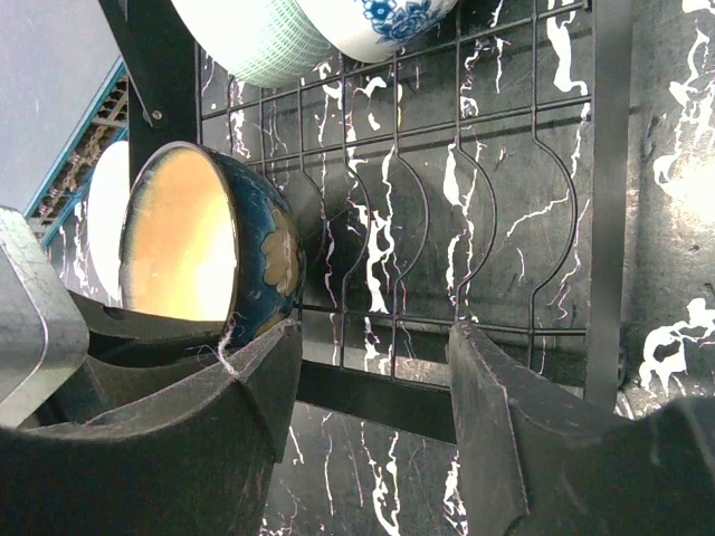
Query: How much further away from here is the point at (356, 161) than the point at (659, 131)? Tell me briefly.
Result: 4.2 inches more distance.
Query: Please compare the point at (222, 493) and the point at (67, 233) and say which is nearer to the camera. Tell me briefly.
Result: Going with the point at (222, 493).
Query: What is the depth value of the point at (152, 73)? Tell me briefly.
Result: 12.6 inches from the camera.
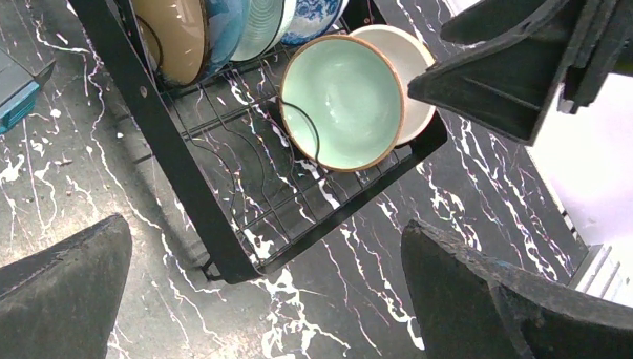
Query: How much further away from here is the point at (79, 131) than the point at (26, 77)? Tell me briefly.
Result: 2.0 inches more distance.
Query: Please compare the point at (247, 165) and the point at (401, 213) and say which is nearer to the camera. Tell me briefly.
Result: Going with the point at (247, 165).
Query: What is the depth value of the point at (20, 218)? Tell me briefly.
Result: 11.3 inches from the camera.
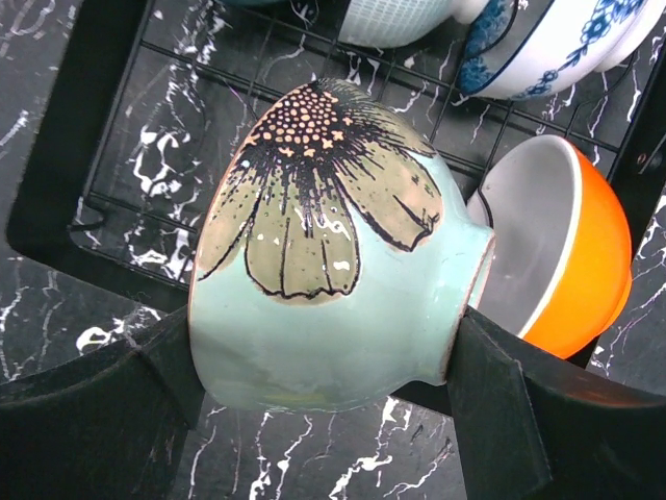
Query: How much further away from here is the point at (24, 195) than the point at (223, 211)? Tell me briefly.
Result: 4.2 inches more distance.
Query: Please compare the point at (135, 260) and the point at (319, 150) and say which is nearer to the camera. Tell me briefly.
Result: Going with the point at (319, 150).
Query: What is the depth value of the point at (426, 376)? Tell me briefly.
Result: 5.0 inches from the camera.
